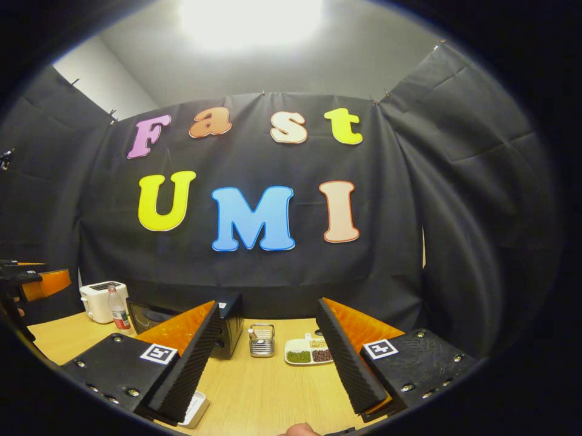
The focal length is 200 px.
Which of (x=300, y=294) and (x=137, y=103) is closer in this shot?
(x=300, y=294)

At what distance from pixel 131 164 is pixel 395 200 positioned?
1.401 metres

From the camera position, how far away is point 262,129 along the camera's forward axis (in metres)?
0.884

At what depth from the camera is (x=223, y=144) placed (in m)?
0.849

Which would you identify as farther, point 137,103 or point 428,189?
point 137,103

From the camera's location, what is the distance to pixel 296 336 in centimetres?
56.0

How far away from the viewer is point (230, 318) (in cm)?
43.5

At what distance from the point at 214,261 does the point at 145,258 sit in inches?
14.41

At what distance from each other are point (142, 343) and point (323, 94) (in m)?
1.351

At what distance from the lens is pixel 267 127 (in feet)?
2.915

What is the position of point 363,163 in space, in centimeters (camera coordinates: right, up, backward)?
(36.6, 30.2, -89.2)

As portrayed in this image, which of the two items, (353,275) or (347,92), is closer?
(353,275)

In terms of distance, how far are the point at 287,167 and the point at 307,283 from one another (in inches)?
22.74

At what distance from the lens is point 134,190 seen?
76.7cm

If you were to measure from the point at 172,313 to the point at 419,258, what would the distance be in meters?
1.010

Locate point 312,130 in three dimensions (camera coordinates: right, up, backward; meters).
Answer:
(0.124, 0.507, -0.909)

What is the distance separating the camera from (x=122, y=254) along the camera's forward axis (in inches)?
27.67

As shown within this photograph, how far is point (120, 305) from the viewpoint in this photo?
15.58 inches

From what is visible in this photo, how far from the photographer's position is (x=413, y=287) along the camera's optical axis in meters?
0.751

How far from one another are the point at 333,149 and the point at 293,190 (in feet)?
1.062

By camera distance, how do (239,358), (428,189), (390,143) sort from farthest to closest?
(390,143) > (428,189) > (239,358)

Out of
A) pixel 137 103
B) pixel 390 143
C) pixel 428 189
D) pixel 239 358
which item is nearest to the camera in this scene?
pixel 239 358

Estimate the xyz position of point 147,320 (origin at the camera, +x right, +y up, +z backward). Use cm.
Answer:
(-39.4, -33.6, -36.9)
